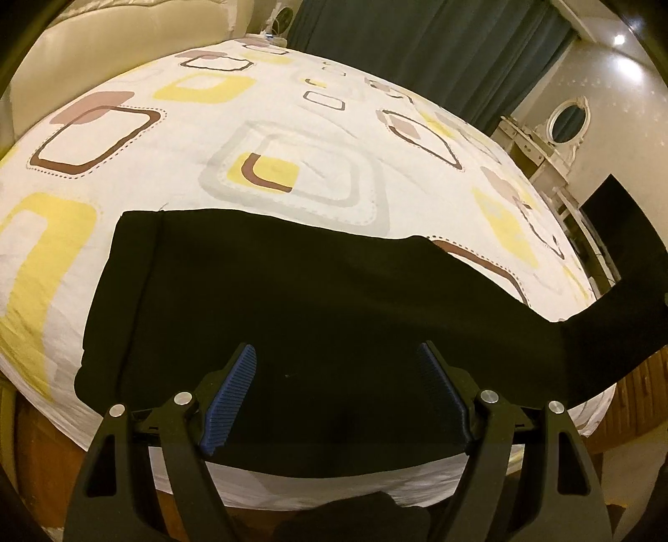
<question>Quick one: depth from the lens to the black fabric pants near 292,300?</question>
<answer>17 cm</answer>
